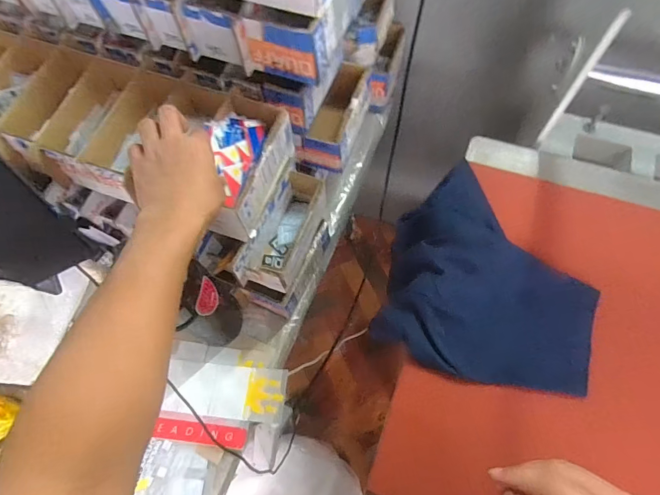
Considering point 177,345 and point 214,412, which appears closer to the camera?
point 214,412

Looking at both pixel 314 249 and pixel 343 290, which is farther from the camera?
pixel 343 290

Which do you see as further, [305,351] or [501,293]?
[305,351]

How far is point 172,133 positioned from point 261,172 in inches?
4.29

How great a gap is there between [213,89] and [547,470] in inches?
21.51

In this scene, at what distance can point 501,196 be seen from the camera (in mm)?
556

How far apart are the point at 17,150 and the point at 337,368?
1.076 meters

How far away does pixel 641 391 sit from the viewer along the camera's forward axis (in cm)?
45.4

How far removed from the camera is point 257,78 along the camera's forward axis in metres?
0.526

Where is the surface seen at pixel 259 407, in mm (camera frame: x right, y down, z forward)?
(-105, 242, 565)

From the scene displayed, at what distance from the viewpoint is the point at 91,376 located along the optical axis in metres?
0.244

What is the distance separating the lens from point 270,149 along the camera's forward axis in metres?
0.475

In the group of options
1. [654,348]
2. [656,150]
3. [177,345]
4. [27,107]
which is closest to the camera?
[654,348]

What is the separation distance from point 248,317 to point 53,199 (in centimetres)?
33.0

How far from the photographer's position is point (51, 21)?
58.8 centimetres

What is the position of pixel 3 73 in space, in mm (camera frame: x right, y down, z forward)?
(-452, -238, 560)

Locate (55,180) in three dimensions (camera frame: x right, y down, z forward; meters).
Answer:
(-0.373, -0.089, 0.538)

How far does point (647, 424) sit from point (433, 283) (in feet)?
0.988

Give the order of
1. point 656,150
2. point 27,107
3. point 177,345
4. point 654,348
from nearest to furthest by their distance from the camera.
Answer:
point 654,348, point 27,107, point 177,345, point 656,150

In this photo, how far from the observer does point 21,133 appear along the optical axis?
1.735 feet

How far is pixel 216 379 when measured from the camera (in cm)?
58.8

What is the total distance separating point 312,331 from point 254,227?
941 mm

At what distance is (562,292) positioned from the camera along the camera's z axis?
0.469 m
